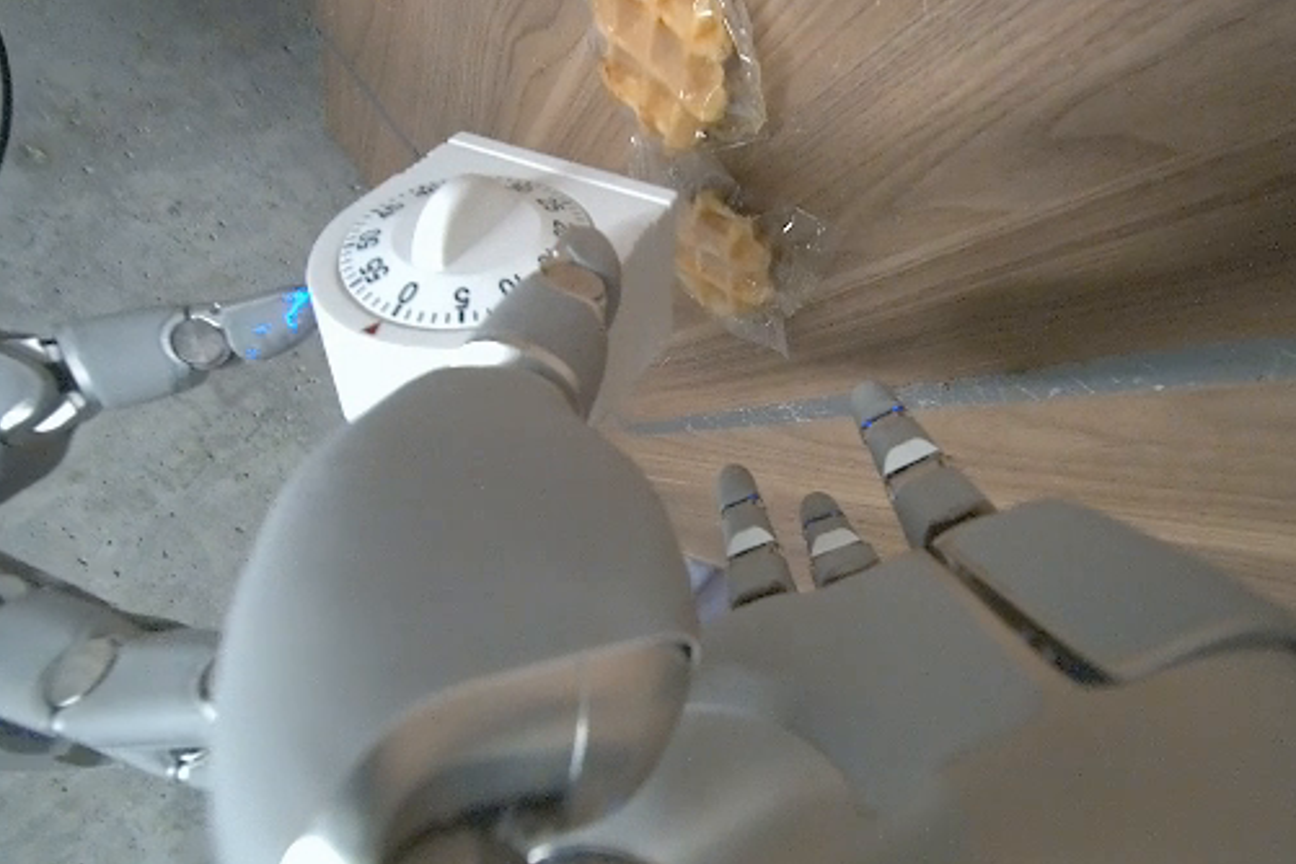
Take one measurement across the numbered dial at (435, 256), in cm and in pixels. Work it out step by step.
True size ≈ 4.7 cm
Opposite edges: (373, 313), (520, 179)
Size in the image = √((520 - 373)² + (313 - 179)²) = 199 px
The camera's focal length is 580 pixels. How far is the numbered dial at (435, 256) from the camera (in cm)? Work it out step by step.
Depth = focal length × true size / size in the image = 580 × 4.7 / 199 = 13.7 cm
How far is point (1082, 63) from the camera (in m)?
0.195
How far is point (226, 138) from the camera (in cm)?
79.7
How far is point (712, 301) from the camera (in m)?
0.381
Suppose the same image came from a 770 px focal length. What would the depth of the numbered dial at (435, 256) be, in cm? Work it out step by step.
Depth = focal length × true size / size in the image = 770 × 4.7 / 199 = 18.2 cm
